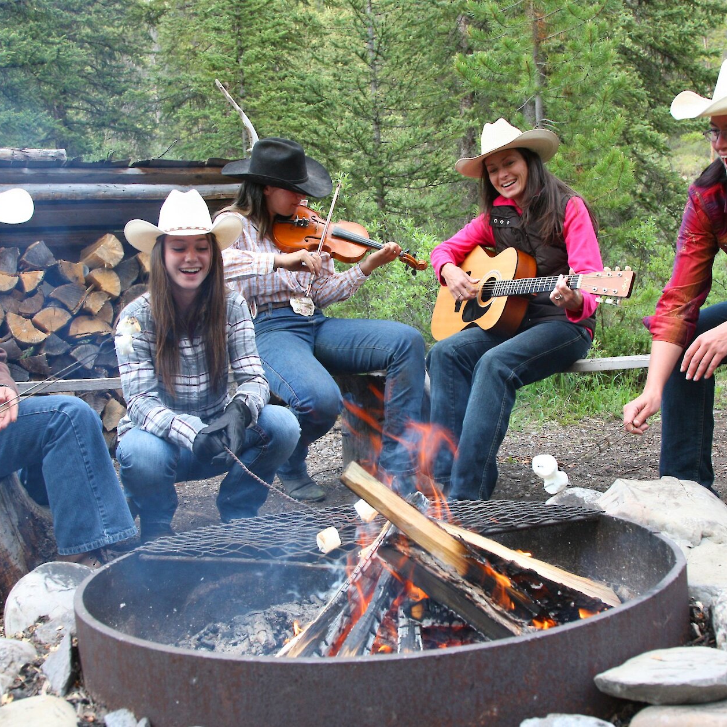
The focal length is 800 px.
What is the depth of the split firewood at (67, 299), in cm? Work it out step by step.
Edges: (54, 288), (80, 307)
Physical size ≈ 20.8 cm
Size in the image = √((80 - 54)² + (307 - 288)²) = 32 px
Depth = focal length × physical size / size in the image = 800 × 20.8 / 32 = 520.0 cm
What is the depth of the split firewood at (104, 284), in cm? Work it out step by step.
Edges: (87, 274), (121, 291)
Physical size ≈ 25.1 cm
Size in the image = √((121 - 87)² + (291 - 274)²) = 38 px
Depth = focal length × physical size / size in the image = 800 × 25.1 / 38 = 528.4 cm
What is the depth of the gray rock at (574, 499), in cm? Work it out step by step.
Edges: (545, 503), (600, 508)
Physical size ≈ 22.4 cm
Size in the image = √((600 - 545)² + (508 - 503)²) = 55 px
Depth = focal length × physical size / size in the image = 800 × 22.4 / 55 = 325.8 cm
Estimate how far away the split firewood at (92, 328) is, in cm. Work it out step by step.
Edges: (67, 333), (111, 327)
Physical size ≈ 29.4 cm
Size in the image = √((111 - 67)² + (333 - 327)²) = 44 px
Depth = focal length × physical size / size in the image = 800 × 29.4 / 44 = 534.5 cm
